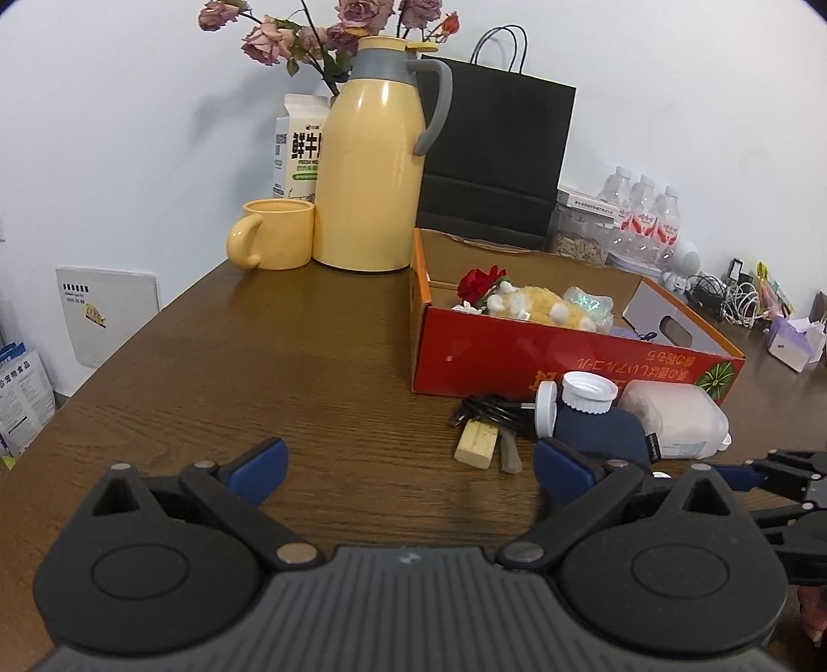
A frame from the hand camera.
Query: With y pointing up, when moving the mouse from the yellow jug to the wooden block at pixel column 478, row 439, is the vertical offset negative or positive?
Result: negative
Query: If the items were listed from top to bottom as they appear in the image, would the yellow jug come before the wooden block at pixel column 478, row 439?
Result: yes
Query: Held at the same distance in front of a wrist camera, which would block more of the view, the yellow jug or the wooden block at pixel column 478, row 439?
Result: the yellow jug
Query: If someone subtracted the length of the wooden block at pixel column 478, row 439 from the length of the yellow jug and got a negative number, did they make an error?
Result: yes
